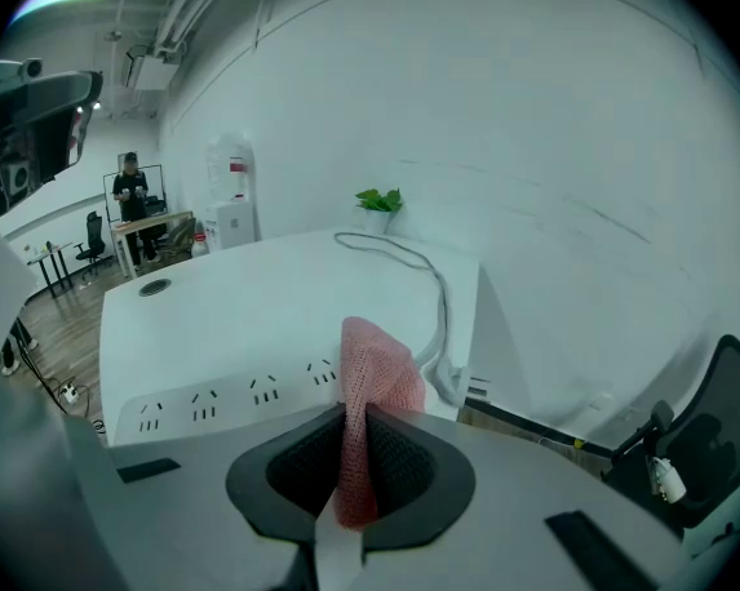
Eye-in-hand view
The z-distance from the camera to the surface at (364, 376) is 10cm.
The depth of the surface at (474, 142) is 56cm.
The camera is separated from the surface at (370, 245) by 61cm.
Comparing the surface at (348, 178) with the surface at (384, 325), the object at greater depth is the surface at (348, 178).
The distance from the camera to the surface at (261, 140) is 101cm.
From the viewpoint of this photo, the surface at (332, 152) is 83cm away.
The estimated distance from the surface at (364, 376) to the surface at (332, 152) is 105cm.
